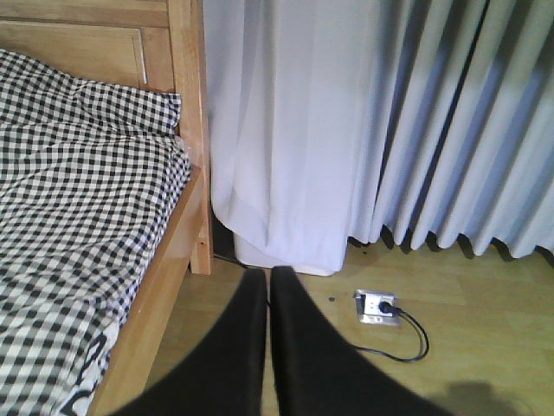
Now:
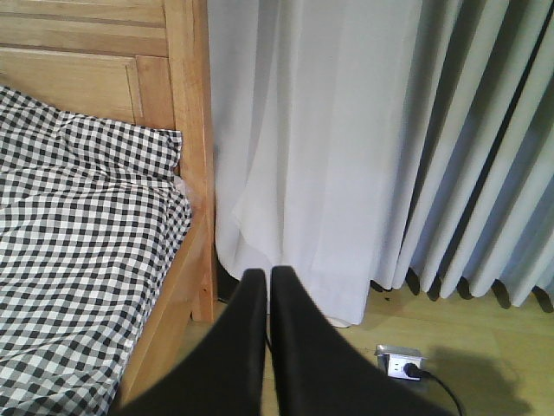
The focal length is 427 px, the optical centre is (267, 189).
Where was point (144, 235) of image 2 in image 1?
[154, 175]
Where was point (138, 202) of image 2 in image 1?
[146, 150]
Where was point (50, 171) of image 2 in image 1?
[70, 125]
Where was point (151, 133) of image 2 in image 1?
[154, 96]
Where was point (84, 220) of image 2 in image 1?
[102, 163]
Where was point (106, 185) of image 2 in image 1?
[118, 137]
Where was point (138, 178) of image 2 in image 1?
[145, 134]
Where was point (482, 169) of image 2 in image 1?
[443, 130]
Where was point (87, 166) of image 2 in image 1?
[100, 124]
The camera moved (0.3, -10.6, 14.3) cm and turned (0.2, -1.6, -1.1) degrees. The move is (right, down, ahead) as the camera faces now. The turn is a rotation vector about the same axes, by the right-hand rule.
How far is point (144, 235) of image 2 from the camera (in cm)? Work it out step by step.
In image 1: (154, 175)
Lens distortion: small
With the camera's turn undone = (154, 175) rotated by (-0.2, 1.6, 1.1) degrees = (167, 175)
Disparity in y = 175 - 235 = -60 px
Pixels from centre = 175 - 189 = -14 px
Depth = (focal length × move down - pixels from centre × move ahead) / disparity = (427 × (-10.6) - (-14) × 14.3) / (-60) = (-4526.2 - (-200.2)) / (-60) = -4326 / (-60) = 72.1 cm
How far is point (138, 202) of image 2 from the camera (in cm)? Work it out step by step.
In image 1: (146, 150)
Lens distortion: small
With the camera's turn undone = (146, 150) rotated by (-0.2, 1.6, 1.1) degrees = (160, 150)
Disparity in y = 150 - 202 = -52 px
Pixels from centre = 150 - 189 = -39 px
Depth = (focal length × move down - pixels from centre × move ahead) / disparity = (427 × (-10.6) - (-39) × 14.3) / (-52) = (-4526.2 - (-557.7)) / (-52) = -3968.5 / (-52) = 76.3 cm
